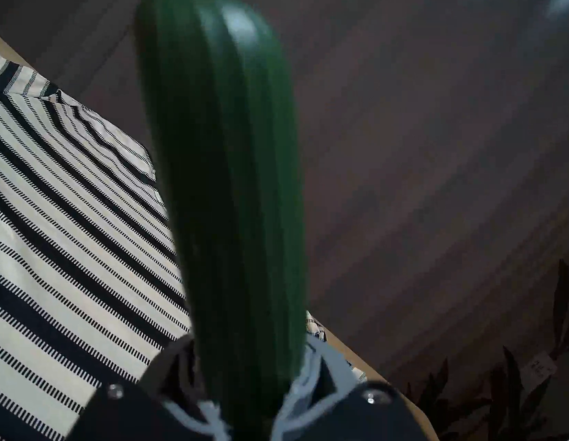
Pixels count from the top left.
**Question:** Estimate the camera's range to the spot at pixel 213,304. (in millimeters) Leave out the unit.
**Answer:** 71

**Question:** which is nearer, the spot at pixel 8,337 or the spot at pixel 305,421
**Answer:** spot at pixel 305,421

**Question:** I'd like to know the distance between the spot at pixel 305,421 and the spot at pixel 213,304. (in millimeters) Leave out the unit.
**Answer:** 35

**Question:** I'd like the distance from the camera to the spot at pixel 155,227. (in millimeters) Leave out the unit.
**Answer:** 343

**Question:** From this vantage point, how far off is the spot at pixel 473,123? (in millimeters) Leave out the unit.
**Answer:** 1047

**Question:** Which of these is closer to the viewer: the spot at pixel 152,310 or the spot at pixel 14,55?
**Answer:** spot at pixel 152,310

**Question:** How much is the distance from the spot at pixel 8,337 to the spot at pixel 473,123? (in millimeters) Leave out the unit.
**Answer:** 1227

**Question:** How far would I have to move to get from the spot at pixel 155,227 to the spot at pixel 14,55 in a straight line? (in millimeters) Leave out the unit.
**Answer:** 323

